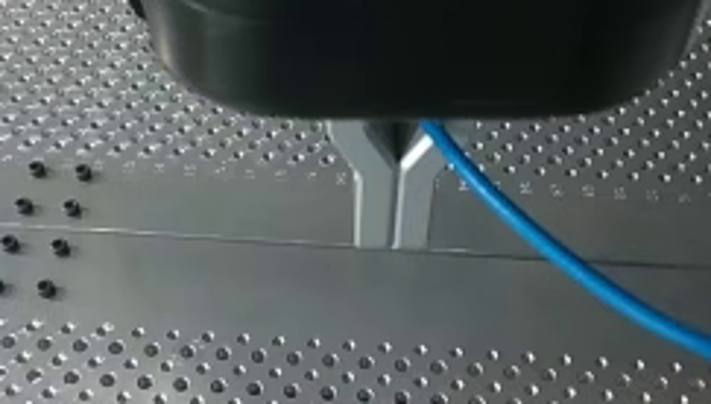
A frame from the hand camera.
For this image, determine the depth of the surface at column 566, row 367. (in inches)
About 20 in.
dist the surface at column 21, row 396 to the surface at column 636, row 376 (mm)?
About 333 mm.
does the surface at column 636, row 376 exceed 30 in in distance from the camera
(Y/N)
N.
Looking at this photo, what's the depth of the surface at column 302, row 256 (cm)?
About 54 cm.
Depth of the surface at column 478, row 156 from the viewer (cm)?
About 60 cm.
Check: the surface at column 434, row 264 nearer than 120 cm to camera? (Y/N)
Y.
